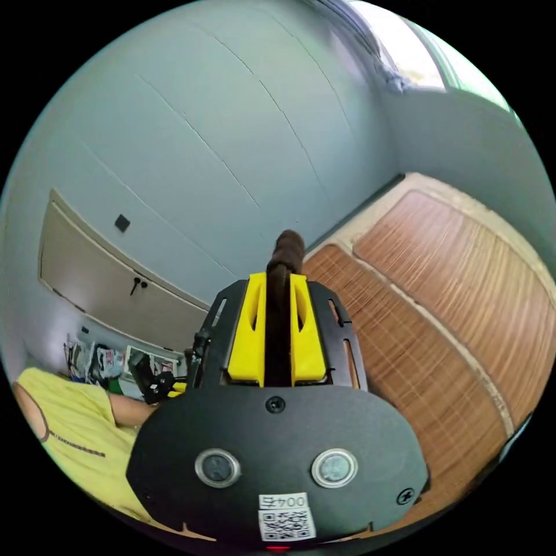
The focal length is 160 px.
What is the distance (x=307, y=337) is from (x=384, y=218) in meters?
0.732

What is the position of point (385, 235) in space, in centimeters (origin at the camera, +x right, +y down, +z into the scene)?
(42.7, -18.7, 53.7)

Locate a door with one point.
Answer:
(105, 289)

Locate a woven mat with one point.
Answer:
[464, 300]

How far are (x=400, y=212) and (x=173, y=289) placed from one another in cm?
151.7

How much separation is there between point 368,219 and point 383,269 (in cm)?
25.8

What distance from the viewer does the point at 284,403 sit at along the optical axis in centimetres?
4.5

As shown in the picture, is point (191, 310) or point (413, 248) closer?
point (413, 248)

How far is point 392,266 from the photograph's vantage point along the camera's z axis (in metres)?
0.476

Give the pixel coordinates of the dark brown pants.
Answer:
(284, 262)

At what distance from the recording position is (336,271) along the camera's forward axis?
59.1 centimetres

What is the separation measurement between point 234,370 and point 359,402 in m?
0.050

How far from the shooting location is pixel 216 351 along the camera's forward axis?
2.61 inches

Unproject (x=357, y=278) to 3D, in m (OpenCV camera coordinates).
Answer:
(0.286, -0.016, 0.538)

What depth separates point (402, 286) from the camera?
0.428 meters

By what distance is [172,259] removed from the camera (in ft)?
3.122

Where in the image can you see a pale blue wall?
(202,143)

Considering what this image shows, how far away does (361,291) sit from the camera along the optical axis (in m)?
0.510

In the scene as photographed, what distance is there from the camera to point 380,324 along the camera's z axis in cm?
44.5

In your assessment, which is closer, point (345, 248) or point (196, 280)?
point (345, 248)

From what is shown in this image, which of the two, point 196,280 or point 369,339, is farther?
point 196,280
